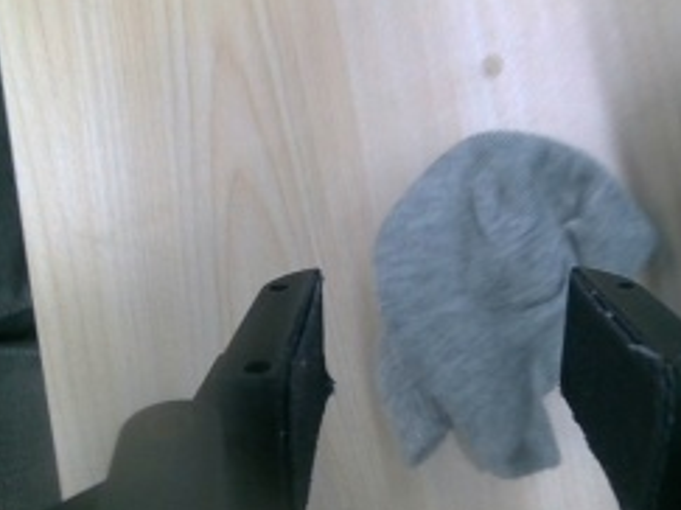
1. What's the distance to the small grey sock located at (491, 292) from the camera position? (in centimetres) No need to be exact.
roughly 14 centimeters
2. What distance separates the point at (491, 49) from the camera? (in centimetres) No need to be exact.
roughly 18 centimeters
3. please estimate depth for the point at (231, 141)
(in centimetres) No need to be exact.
roughly 19 centimeters
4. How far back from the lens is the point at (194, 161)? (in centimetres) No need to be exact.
roughly 19 centimeters
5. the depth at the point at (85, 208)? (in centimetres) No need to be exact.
roughly 20 centimeters
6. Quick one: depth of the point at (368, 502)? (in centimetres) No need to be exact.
roughly 17 centimeters
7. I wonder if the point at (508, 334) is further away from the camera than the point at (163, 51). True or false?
false
